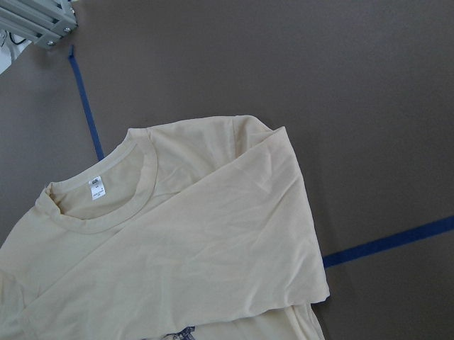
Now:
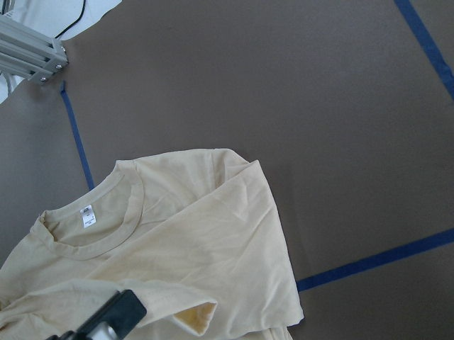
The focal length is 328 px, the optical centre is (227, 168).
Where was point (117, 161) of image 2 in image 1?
[129, 130]
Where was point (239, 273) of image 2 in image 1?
[261, 247]
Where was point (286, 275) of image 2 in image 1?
[312, 250]
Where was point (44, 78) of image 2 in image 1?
[51, 42]
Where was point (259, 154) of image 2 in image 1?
[284, 121]
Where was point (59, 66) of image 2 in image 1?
[68, 29]
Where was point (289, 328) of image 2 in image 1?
[313, 305]
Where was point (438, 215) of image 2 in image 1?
out of view
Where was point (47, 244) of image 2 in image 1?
[54, 217]
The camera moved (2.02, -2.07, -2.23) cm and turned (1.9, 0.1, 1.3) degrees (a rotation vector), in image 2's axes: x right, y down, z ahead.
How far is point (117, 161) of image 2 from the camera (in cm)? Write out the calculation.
Match in image 1: (129, 130)
Lens distortion: small
Corrected for the turn = (129, 130) rotated by (-1.9, -0.1, -1.3) degrees = (128, 143)
Shift in y = 143 - 161 = -18 px
Pixels from centre = 143 - 168 = -25 px
Depth = (focal length * move down - pixels from centre * move ahead) / shift = (328 * (-2.07) - (-25) * (-2.23)) / (-18) = (-678.96 - 55.75) / (-18) = -734.71 / (-18) = 40.8 cm
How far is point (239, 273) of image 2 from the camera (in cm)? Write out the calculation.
Match in image 1: (261, 247)
Lens distortion: small
Corrected for the turn = (261, 247) rotated by (-1.9, -0.1, -1.3) degrees = (263, 258)
Shift in x = 263 - 239 = 24 px
Pixels from centre = 263 - 227 = 36 px
Depth = (focal length * move right - pixels from centre * move ahead) / shift = (328 * 2.02 - 36 * (-2.23)) / 24 = (662.56 - (-80.28)) / 24 = 742.84 / 24 = 31.0 cm
